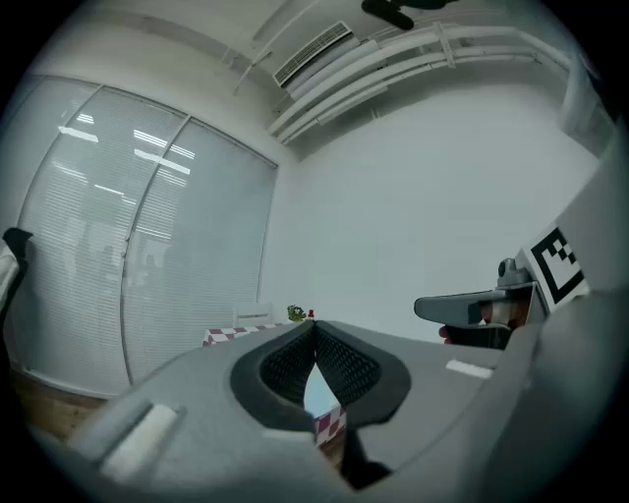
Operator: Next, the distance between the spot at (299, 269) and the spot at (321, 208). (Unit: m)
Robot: 0.62
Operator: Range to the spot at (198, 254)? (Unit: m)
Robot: 0.96
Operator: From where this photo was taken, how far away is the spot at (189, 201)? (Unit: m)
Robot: 0.93
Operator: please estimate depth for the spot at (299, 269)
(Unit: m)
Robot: 1.38
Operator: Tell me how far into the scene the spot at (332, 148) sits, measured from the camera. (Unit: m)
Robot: 1.52
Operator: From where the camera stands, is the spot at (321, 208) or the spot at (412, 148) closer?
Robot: spot at (412, 148)
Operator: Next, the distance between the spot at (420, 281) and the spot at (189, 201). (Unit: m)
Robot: 1.68
